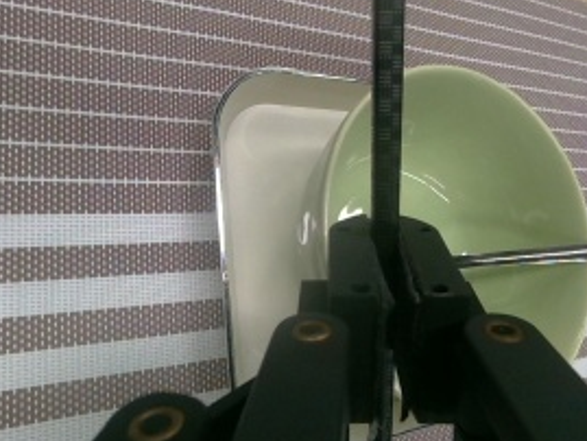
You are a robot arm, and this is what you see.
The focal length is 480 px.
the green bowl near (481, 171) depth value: 20 cm
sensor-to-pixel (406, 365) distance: 8 cm
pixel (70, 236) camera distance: 17 cm
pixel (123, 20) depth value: 19 cm
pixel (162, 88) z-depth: 19 cm
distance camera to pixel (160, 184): 18 cm
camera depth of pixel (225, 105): 18 cm
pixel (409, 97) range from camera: 17 cm
